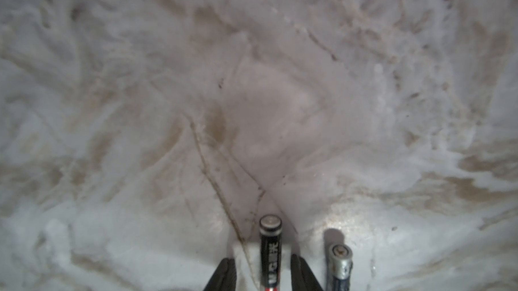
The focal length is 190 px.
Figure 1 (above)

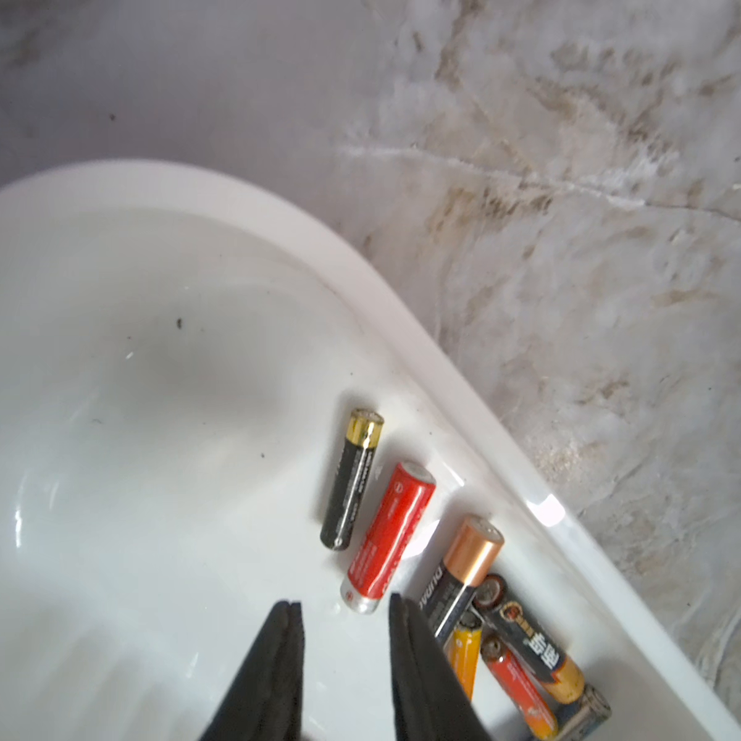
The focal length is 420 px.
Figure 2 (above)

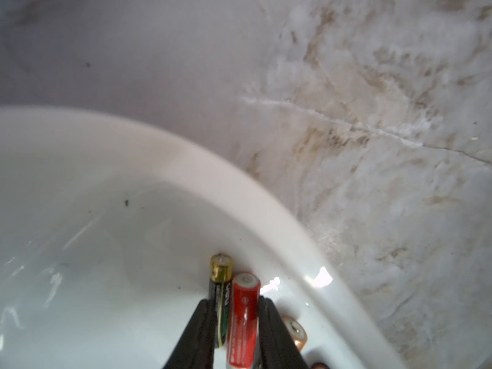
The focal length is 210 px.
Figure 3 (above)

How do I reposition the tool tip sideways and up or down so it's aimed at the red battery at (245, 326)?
right 0.3 cm, down 0.4 cm
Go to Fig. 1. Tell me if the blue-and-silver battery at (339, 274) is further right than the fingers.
yes
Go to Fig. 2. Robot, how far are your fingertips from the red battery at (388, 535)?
4.2 cm
